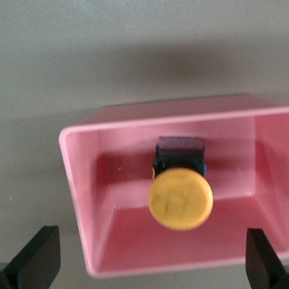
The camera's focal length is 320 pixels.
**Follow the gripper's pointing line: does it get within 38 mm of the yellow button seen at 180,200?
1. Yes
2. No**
1. Yes

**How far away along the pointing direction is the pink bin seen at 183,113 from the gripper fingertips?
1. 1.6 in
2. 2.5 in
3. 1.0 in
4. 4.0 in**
1. 1.6 in

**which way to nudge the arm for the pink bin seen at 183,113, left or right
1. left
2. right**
2. right

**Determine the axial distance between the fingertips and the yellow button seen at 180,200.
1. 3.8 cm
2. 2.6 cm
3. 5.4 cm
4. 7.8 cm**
2. 2.6 cm

